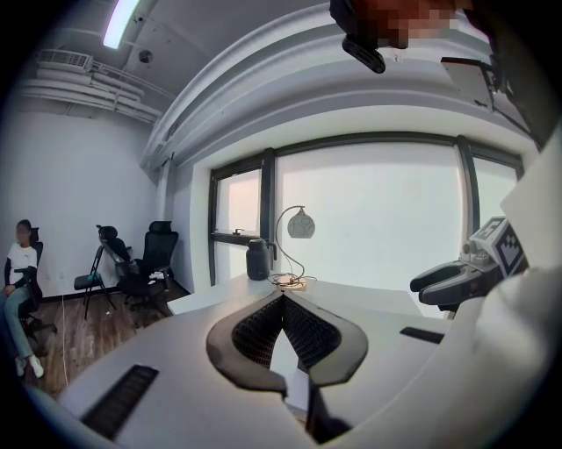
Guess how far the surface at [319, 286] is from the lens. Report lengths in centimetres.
I'd say 64.9 centimeters.

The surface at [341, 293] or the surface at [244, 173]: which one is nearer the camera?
the surface at [341, 293]

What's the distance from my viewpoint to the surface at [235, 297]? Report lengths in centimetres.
About 53.1 centimeters from the camera.

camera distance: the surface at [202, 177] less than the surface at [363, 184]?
Nope.

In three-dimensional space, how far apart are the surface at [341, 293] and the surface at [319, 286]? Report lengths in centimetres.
Best guess: 12.2 centimeters.

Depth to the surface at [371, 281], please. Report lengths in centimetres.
That's 87.0 centimeters.

